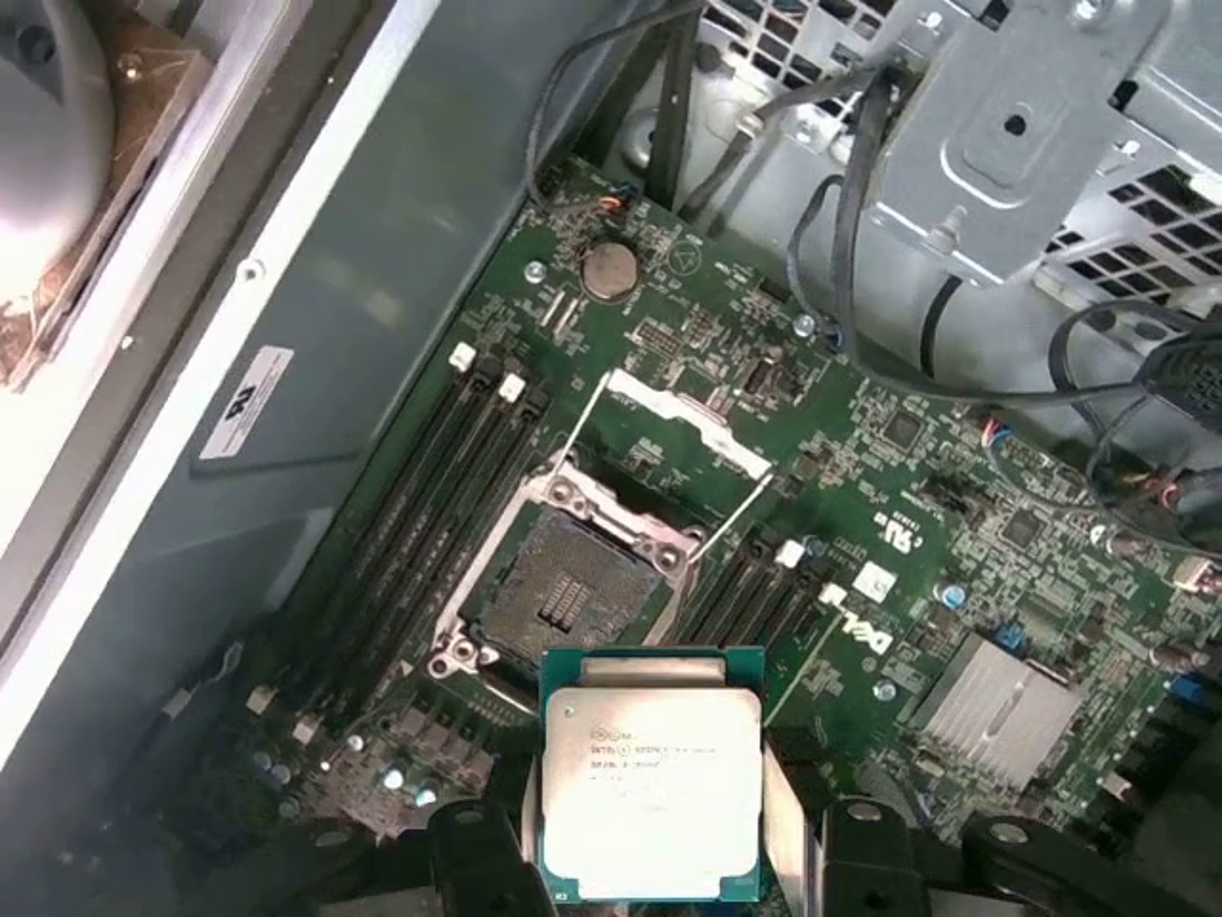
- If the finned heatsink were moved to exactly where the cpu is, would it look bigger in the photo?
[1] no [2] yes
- 2
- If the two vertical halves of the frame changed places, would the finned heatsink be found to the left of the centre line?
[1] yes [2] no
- 1
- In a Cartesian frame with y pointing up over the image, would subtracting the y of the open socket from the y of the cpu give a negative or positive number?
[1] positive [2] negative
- 2
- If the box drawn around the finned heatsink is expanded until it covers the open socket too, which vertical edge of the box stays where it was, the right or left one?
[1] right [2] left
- 1
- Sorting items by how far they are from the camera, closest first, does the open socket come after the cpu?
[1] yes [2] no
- 1
